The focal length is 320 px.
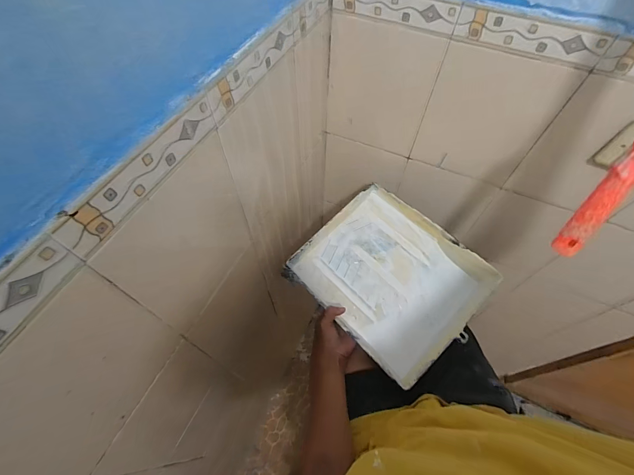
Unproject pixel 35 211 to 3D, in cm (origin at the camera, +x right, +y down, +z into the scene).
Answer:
(-20.3, -1.9, 22.8)

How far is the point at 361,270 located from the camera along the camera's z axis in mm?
689

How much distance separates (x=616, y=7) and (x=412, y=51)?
9.94 inches

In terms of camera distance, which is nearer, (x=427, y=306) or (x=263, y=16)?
(x=263, y=16)

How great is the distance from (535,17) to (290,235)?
58.2 centimetres

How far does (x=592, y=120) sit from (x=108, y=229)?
2.236 ft

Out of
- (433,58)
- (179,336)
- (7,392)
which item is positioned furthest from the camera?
(433,58)

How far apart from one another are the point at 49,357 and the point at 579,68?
714 millimetres

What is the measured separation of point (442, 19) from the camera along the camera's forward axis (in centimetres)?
47.2

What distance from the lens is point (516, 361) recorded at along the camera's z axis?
0.977 m

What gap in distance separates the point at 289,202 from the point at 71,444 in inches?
19.72

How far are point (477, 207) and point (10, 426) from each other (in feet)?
2.622

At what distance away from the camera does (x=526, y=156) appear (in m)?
0.583

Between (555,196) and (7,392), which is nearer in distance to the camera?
(7,392)

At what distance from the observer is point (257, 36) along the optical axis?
0.378 m

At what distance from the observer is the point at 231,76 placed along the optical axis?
1.185 ft

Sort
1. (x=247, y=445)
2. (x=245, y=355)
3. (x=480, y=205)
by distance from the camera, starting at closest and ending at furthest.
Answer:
(x=480, y=205) < (x=245, y=355) < (x=247, y=445)

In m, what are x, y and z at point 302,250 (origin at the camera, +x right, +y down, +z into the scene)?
(-0.031, 0.028, 0.688)

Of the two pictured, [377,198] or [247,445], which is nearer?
[377,198]

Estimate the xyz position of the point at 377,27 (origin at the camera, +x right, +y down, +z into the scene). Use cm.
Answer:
(9.9, -34.6, 52.1)

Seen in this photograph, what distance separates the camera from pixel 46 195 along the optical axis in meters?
0.229

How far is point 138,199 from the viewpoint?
0.301 meters

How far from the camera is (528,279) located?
2.795 ft
